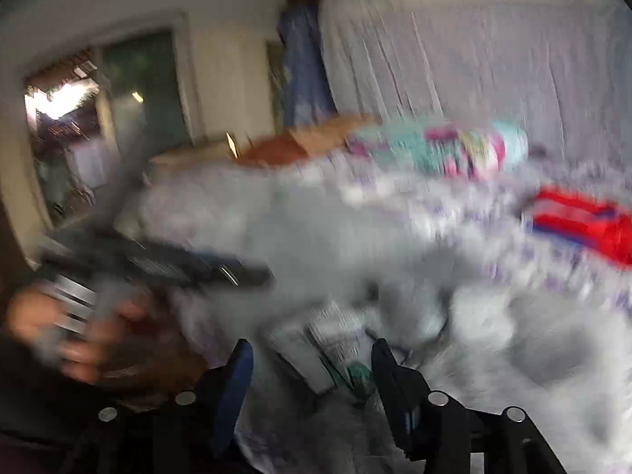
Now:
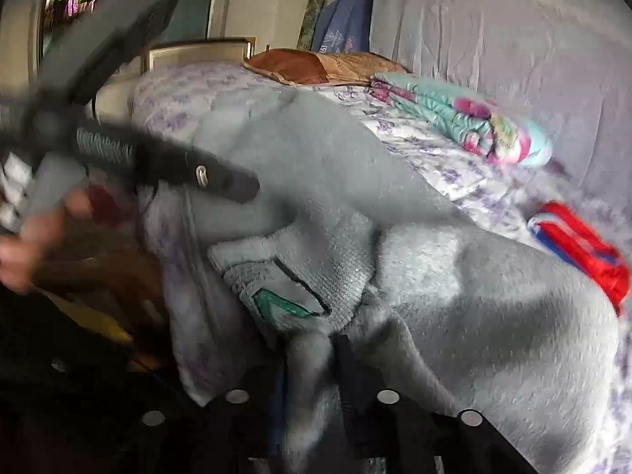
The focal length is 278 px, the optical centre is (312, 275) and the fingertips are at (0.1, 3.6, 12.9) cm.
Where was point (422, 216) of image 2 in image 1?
[409, 262]
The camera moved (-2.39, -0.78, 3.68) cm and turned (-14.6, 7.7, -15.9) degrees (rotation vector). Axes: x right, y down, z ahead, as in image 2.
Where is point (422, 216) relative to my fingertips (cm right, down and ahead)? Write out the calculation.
Same point in image 1: (409, 262)
Lens distortion: too large to triangulate
Estimated depth ≈ 19.5 cm
Right of the camera ≈ 8.3 cm
Down from the camera ≈ -4.5 cm
Offset = (right, down, depth) − fingertips = (8.3, -4.5, 19.5) − (0.1, 3.6, 12.9) = (8.2, -8.1, 6.6) cm
Would the fingertips close on that exact spot? no
